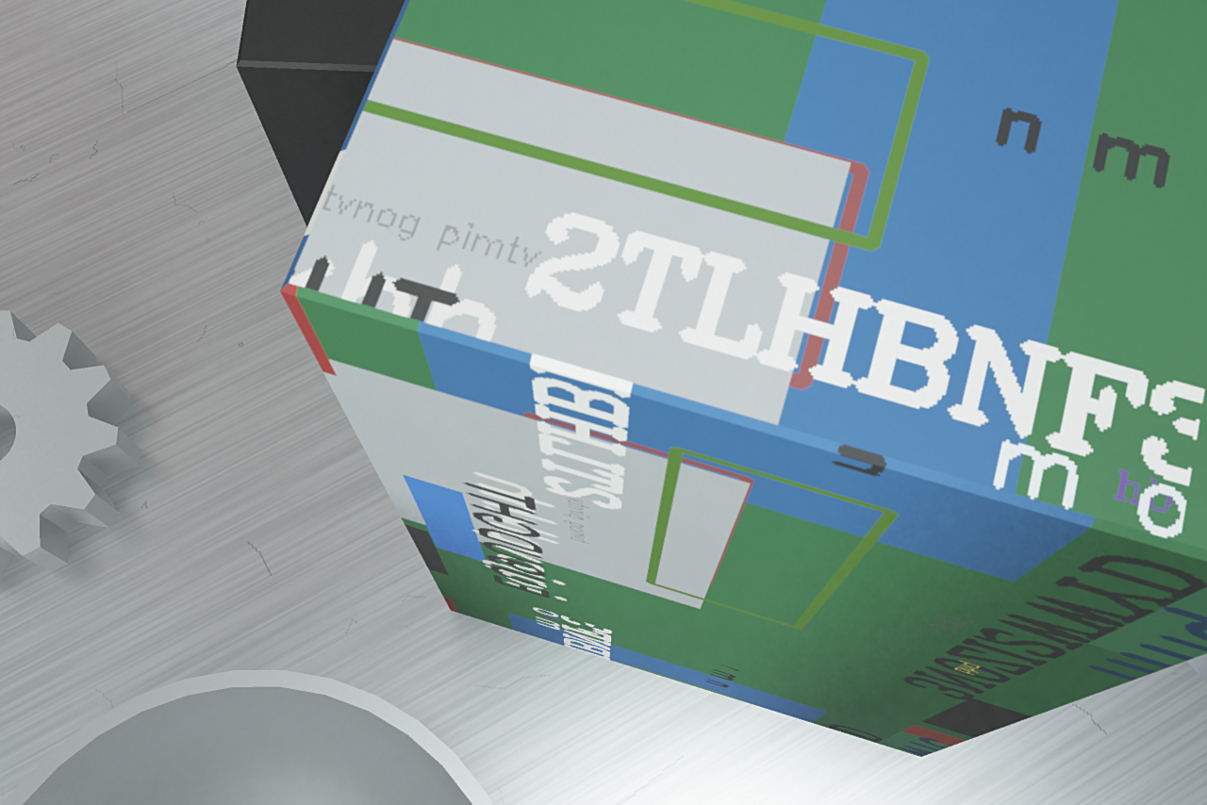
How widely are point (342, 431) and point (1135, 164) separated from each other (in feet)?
0.651

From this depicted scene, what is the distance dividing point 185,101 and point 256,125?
19mm

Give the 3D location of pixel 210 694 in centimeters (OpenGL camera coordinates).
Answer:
(-7.1, -5.3, -23.8)

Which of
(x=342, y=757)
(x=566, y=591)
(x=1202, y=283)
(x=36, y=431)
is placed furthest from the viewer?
(x=36, y=431)

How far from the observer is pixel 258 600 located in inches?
11.03

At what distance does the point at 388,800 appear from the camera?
0.255 metres

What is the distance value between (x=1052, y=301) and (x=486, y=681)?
17.7cm

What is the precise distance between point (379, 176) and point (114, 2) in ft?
0.781

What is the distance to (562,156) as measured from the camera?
0.131 metres

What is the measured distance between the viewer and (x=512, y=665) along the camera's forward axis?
10.87 inches

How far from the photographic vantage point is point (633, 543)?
0.580 ft

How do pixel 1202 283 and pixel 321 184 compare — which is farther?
pixel 321 184

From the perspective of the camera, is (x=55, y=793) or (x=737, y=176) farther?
(x=55, y=793)

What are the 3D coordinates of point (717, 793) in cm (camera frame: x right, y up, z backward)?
(2.3, -7.9, -26.8)

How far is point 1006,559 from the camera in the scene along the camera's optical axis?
13.5 cm

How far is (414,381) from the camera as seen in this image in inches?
5.52

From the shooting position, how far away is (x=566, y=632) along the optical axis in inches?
10.26

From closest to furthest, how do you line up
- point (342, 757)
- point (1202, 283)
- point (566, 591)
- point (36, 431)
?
point (1202, 283) < point (566, 591) < point (342, 757) < point (36, 431)

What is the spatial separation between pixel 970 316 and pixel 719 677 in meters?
0.143

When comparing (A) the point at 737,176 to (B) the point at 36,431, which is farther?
(B) the point at 36,431

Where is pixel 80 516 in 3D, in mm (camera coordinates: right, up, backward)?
(-110, -24, -278)

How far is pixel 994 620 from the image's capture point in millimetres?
158

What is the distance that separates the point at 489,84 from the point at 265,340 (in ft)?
0.590
